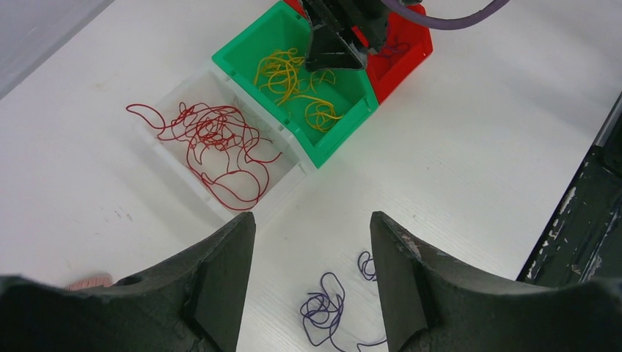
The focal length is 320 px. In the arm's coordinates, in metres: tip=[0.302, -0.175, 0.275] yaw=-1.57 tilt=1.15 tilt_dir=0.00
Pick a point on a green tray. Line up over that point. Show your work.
Green tray: pixel (279, 31)
Going straight down, the gripper lands at: (314, 245)
Gap right in the picture ≈ -0.045 m
Gap up in the picture ≈ 0.277 m
Picture right, in the arm's axes = (cos(yaw), sin(yaw)) = (cos(-1.57), sin(-1.57)) = (0.001, -1.000)
Picture up, in the arm's axes = (-sin(yaw), cos(yaw)) = (1.000, 0.001)
Move = gap right * picture right + gap up * picture up = -0.045 * (0.001, -1.000) + 0.277 * (1.000, 0.001) = (0.277, 0.045) m
New position = tip + move = (0.302, -0.175) + (0.277, 0.045) = (0.579, -0.130) m
Distance to move = sqrt(0.277^2 + 0.045^2) = 0.281 m
Lined up already (within 0.02 m)? 0.281 >= 0.02, so no
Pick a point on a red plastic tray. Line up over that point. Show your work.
Red plastic tray: pixel (407, 31)
Going straight down, the gripper lands at: (314, 245)
Gap right in the picture ≈ 0.132 m
Gap up in the picture ≈ 0.291 m
Picture right, in the arm's axes = (cos(yaw), sin(yaw)) = (cos(-1.57), sin(-1.57)) = (0.001, -1.000)
Picture up, in the arm's axes = (-sin(yaw), cos(yaw)) = (1.000, 0.001)
Move = gap right * picture right + gap up * picture up = 0.132 * (0.001, -1.000) + 0.291 * (1.000, 0.001) = (0.291, -0.132) m
New position = tip + move = (0.302, -0.175) + (0.291, -0.132) = (0.593, -0.307) m
Distance to move = sqrt(0.291^2 + (-0.132)^2) = 0.320 m
Lined up already (within 0.02 m)? 0.320 >= 0.02, so no
